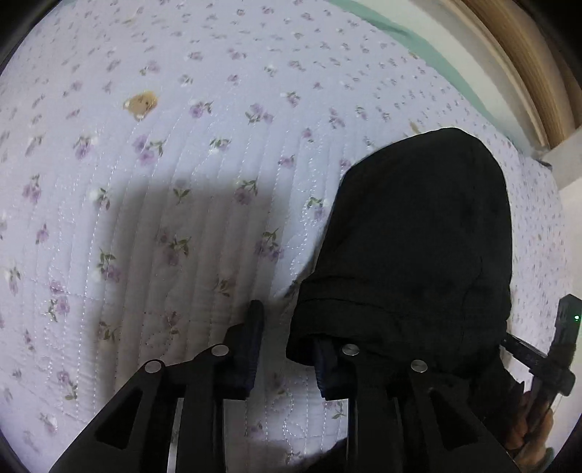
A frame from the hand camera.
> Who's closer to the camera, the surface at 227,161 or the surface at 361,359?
The surface at 361,359.
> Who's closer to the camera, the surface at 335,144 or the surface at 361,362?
The surface at 361,362.
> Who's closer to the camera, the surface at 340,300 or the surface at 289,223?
The surface at 340,300.
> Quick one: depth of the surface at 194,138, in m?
0.110 m.
